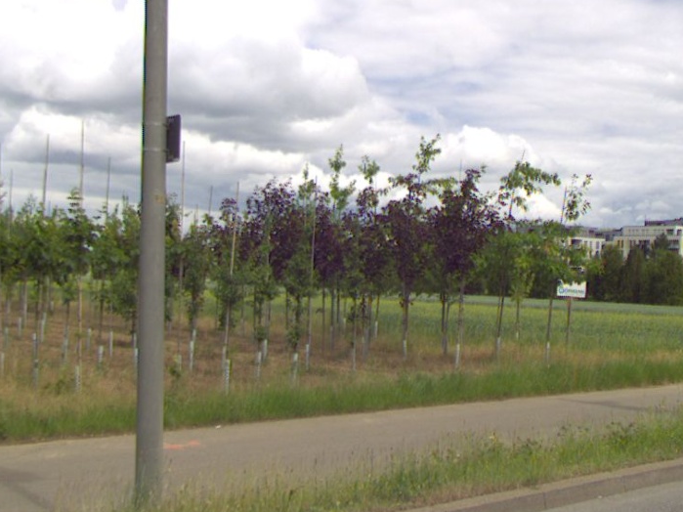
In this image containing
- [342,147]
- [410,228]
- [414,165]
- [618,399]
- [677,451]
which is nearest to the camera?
[677,451]

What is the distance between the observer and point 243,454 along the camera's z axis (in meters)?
11.0

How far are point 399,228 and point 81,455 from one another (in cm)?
1619

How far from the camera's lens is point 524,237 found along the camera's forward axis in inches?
1017

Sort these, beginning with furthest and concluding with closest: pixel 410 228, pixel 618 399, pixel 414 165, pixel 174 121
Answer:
pixel 414 165 > pixel 410 228 > pixel 618 399 > pixel 174 121

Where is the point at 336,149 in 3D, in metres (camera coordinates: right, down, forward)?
(-0.17, -3.33, 32.09)

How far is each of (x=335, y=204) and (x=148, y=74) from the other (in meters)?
26.0

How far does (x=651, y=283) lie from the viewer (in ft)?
263

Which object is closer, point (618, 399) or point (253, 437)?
point (253, 437)

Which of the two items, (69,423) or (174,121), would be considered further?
(69,423)

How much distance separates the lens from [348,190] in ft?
105

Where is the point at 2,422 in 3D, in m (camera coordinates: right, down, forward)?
(-4.15, 1.96, 11.74)

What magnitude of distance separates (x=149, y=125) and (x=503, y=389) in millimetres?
13121

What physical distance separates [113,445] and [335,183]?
844 inches

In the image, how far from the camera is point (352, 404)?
614 inches

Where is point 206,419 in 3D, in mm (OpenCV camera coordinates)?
(-1905, 2223, 13601)

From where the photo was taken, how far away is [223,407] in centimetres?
1389

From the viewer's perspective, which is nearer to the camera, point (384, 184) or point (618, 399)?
point (618, 399)

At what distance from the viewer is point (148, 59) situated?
6.35 metres

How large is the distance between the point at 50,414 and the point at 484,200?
48.4 feet

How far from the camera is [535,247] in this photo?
2610cm

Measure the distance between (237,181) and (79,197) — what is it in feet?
23.2

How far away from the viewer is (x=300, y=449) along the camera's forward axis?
1138 cm
